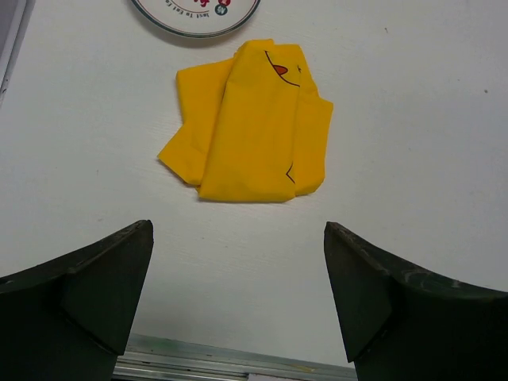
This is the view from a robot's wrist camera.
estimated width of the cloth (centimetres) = 20.6
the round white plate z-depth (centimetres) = 44.4
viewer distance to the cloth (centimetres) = 40.3
